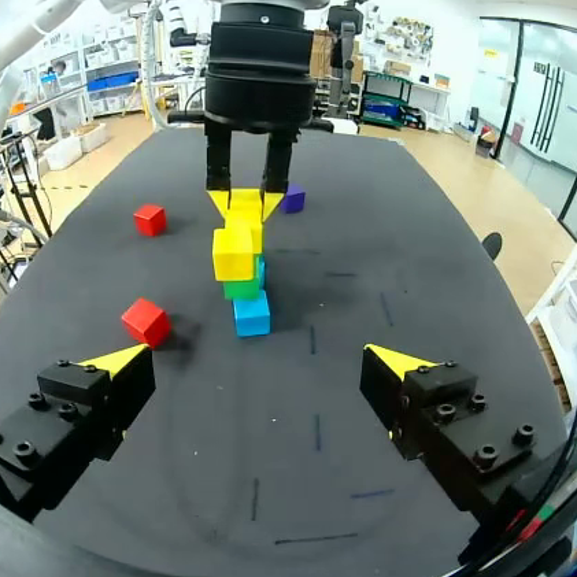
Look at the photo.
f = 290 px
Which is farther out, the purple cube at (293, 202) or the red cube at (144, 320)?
The purple cube is further.

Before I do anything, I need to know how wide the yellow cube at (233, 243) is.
2.9cm, roughly.

